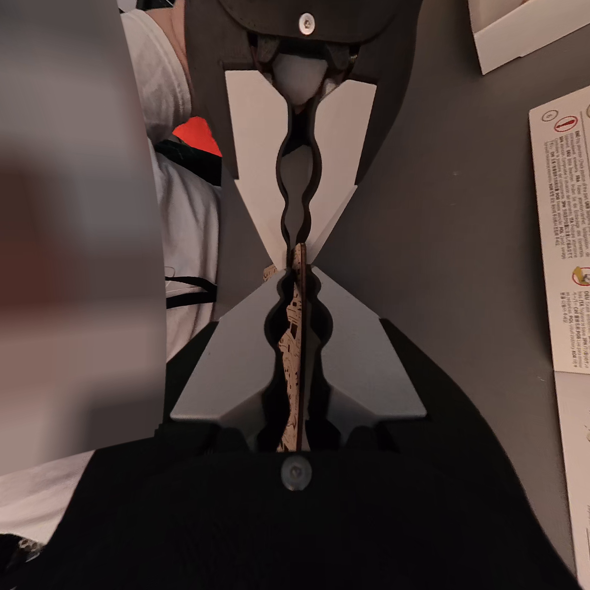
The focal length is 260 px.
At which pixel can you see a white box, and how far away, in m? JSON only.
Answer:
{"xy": [527, 22], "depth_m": 0.135}

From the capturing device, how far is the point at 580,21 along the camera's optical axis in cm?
13.3

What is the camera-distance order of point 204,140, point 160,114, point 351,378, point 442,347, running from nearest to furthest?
point 351,378
point 442,347
point 160,114
point 204,140

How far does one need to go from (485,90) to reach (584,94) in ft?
0.168

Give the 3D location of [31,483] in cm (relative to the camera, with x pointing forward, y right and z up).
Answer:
(24.5, -24.2, -17.3)

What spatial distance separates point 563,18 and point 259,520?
0.823ft

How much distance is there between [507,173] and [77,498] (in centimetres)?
23.0

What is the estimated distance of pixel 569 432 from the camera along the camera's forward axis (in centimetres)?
12.9

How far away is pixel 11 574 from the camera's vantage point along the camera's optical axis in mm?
491

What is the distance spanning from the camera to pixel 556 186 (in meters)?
0.133

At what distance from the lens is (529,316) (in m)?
0.144

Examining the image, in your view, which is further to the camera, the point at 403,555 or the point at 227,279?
the point at 227,279

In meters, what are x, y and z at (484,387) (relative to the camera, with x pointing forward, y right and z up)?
(0.156, 0.114, -0.056)

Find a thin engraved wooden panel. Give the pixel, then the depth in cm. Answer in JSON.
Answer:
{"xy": [294, 351], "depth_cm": 13.9}

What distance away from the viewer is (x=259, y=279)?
0.312 meters

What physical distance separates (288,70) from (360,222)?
0.125 m

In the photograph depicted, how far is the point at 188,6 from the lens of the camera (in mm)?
92

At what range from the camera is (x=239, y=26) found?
0.096 m

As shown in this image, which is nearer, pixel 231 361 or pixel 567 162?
pixel 231 361
